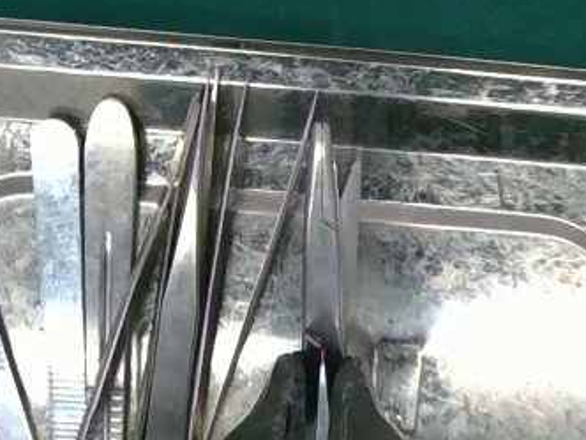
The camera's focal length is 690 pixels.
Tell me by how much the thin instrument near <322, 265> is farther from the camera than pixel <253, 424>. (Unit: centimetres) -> 5.8
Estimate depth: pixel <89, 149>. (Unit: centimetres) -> 16.8
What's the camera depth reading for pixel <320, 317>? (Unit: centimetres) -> 16.0
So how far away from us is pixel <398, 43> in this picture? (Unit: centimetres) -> 15.6
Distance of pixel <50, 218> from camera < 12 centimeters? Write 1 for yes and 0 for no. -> 0
